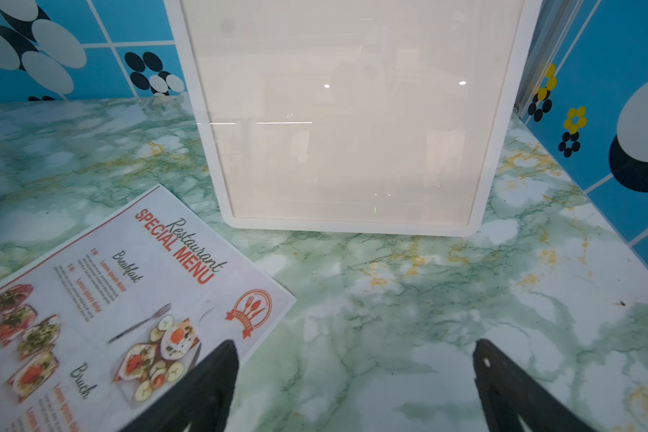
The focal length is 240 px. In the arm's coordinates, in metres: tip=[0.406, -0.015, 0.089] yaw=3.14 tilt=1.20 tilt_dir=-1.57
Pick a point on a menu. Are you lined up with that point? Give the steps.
Menu: at (107, 318)
Where the gripper would land if lowered vertically: (349, 389)
Offset right in the picture ≈ -0.176 m
Offset up in the picture ≈ 0.039 m
Picture right, in the arm's axes = (cos(yaw), sin(yaw)) = (cos(3.14), sin(3.14)) = (-1.000, 0.002)
Picture up, in the arm's axes = (-sin(yaw), cos(yaw)) = (-0.002, -1.000)
Move = offset right · picture right + offset up · picture up = -0.176 · (-1.000, 0.002) + 0.039 · (-0.002, -1.000) = (0.176, -0.039) m
Goal = tip + move = (0.406, -0.015) + (0.176, -0.039) = (0.582, -0.054) m
Length of the move = √(0.176² + (-0.039)²) = 0.180 m
Lined up (within 0.02 m)? 0.180 ≥ 0.02, so no
